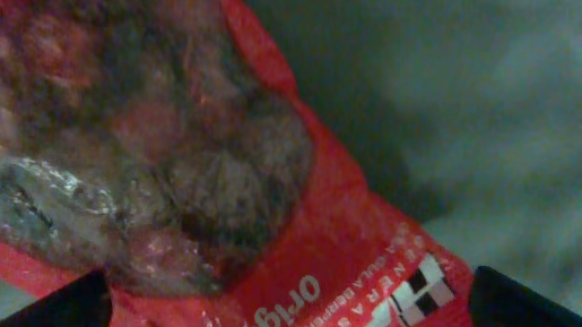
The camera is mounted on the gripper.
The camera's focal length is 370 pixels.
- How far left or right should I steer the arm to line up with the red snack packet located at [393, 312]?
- 0.027 m to the right to line up with the red snack packet located at [393, 312].
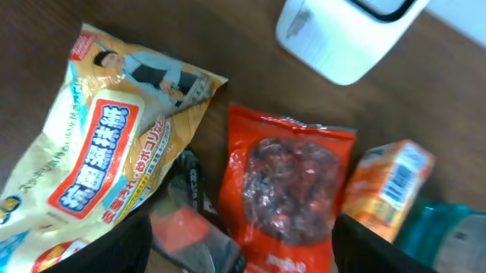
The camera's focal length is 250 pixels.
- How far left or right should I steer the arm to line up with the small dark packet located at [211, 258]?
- 0.018 m to the left to line up with the small dark packet located at [211, 258].
